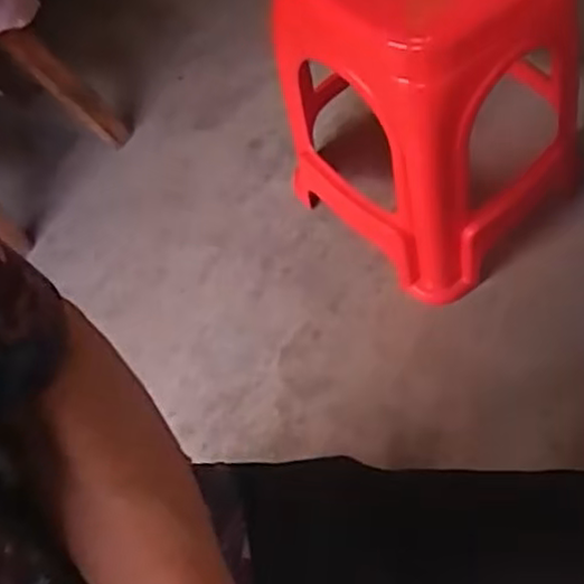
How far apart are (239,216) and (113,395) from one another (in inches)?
37.88

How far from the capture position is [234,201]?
1.338 m

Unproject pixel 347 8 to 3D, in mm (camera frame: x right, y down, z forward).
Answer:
(66, -324, 839)

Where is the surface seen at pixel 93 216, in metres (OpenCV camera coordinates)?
(-0.341, -0.137, 1.416)

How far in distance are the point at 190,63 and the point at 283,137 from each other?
33.5 cm

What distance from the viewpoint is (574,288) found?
1.028 m

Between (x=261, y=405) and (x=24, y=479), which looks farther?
(x=261, y=405)

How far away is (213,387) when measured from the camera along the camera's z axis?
114.3 centimetres

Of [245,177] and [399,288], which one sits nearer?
[399,288]

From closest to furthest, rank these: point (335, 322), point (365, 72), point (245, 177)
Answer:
point (365, 72) < point (335, 322) < point (245, 177)

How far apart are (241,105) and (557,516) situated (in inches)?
41.95

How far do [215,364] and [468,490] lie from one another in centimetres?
68.6

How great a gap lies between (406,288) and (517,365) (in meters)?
0.209

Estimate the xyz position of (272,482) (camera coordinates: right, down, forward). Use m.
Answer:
(-0.010, 0.132, 0.528)

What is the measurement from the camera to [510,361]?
1.047 metres

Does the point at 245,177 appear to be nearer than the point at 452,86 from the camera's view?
No

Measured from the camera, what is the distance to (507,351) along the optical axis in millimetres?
1057

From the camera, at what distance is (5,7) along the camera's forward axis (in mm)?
1122

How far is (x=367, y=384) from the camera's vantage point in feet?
3.636

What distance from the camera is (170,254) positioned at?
1326mm

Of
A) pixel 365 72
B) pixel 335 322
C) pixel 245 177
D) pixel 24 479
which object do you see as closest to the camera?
pixel 24 479

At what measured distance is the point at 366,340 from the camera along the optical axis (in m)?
1.151

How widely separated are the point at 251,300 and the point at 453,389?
1.157 ft
